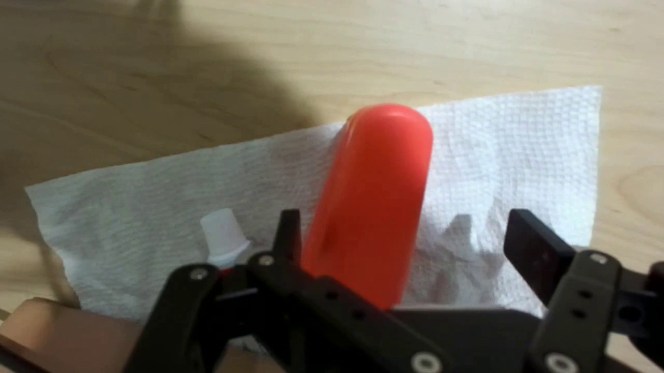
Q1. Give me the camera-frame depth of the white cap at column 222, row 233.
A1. 7.6 inches

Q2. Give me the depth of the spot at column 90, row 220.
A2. 8.0 inches

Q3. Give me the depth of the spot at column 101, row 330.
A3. 8.0 inches

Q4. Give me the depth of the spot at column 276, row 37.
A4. 7.2 inches

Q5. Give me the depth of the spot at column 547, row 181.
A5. 7.5 inches

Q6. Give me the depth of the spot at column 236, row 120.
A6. 7.5 inches

